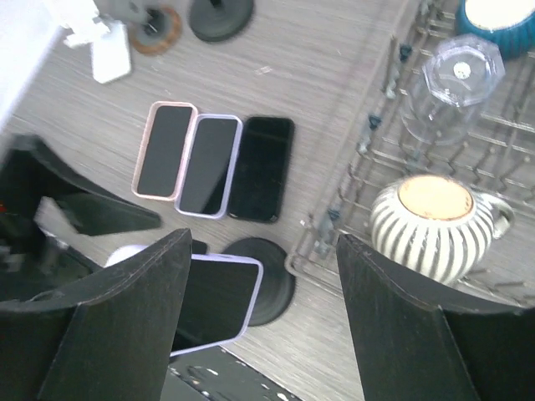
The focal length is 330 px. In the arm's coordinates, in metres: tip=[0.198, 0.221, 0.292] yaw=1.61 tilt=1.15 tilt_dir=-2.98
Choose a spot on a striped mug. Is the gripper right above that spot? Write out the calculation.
Striped mug: pixel (435, 225)
Spot straight below the gripper: (321, 269)
Error right in the picture ≈ 0.104 m
Error up in the picture ≈ 0.026 m
Picture right, in the arm's axes = (cos(yaw), sin(yaw)) = (cos(1.61), sin(1.61)) = (-0.039, 0.999)
Picture up, in the arm's axes = (-sin(yaw), cos(yaw)) = (-0.999, -0.039)
Move = error right · picture right + error up · picture up = 0.104 · (-0.039, 0.999) + 0.026 · (-0.999, -0.039) = (-0.030, 0.103) m
New position = tip + move = (0.198, 0.221) + (-0.030, 0.103) = (0.168, 0.324) m
Length of the move = √((-0.030)² + 0.103²) = 0.107 m
Lined up (within 0.02 m)? 0.107 ≥ 0.02, so no
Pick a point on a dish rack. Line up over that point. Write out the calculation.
Dish rack: pixel (367, 159)
Spot straight below the gripper: (321, 269)
Error right in the picture ≈ 0.064 m
Error up in the picture ≈ 0.140 m
Picture right, in the arm's axes = (cos(yaw), sin(yaw)) = (cos(1.61), sin(1.61)) = (-0.039, 0.999)
Picture up, in the arm's axes = (-sin(yaw), cos(yaw)) = (-0.999, -0.039)
Move = error right · picture right + error up · picture up = 0.064 · (-0.039, 0.999) + 0.140 · (-0.999, -0.039) = (-0.142, 0.058) m
New position = tip + move = (0.198, 0.221) + (-0.142, 0.058) = (0.056, 0.279) m
Length of the move = √((-0.142)² + 0.058²) = 0.153 m
Lined up before the move (within 0.02 m)? 0.153 ≥ 0.02, so no
